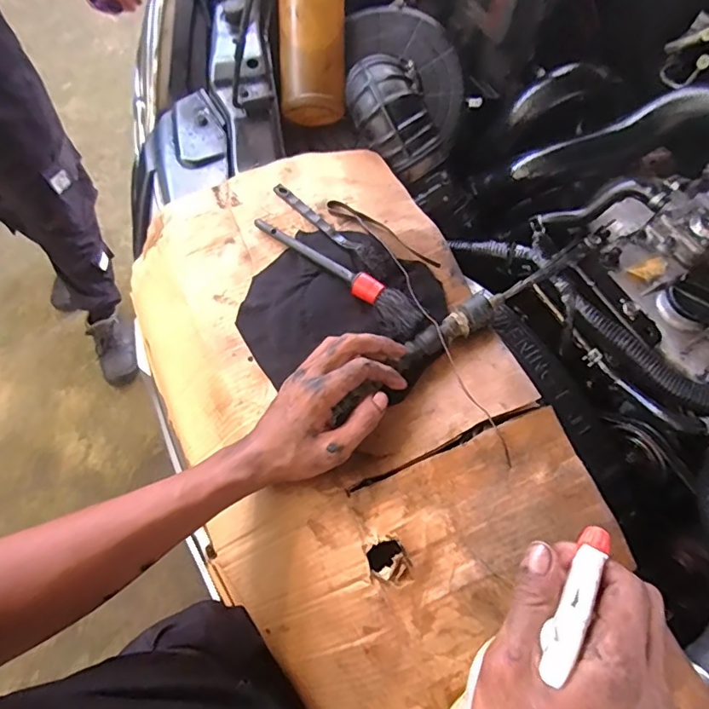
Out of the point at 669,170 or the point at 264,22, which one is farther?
the point at 669,170

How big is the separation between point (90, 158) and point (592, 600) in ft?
7.35

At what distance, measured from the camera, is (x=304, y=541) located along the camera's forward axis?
0.47 metres

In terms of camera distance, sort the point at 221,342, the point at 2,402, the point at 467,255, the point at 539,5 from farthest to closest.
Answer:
the point at 2,402, the point at 539,5, the point at 467,255, the point at 221,342

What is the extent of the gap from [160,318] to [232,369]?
0.533ft

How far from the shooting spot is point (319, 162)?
62.0cm

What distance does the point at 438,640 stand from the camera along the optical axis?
1.363 ft

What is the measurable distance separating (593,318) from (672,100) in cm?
36.7

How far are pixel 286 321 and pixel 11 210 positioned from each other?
119.0 centimetres

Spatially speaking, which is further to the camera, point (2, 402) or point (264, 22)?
point (2, 402)

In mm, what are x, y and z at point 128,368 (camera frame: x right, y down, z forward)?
(-679, 42, 1551)

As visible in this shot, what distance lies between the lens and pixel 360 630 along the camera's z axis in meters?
0.43

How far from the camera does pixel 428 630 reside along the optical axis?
0.42 m

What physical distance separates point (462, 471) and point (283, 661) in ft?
0.82

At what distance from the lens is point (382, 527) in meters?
0.44

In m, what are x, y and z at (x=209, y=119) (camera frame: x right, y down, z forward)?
(-0.186, -0.300, 0.660)

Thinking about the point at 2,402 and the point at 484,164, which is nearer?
the point at 484,164

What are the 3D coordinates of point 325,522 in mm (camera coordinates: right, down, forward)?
(-25, 150, 461)

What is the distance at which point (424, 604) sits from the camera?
425 millimetres

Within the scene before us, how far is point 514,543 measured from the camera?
429 millimetres

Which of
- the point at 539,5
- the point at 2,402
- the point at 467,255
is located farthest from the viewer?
the point at 2,402

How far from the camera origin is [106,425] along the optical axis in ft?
5.26

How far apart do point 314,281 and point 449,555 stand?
295mm
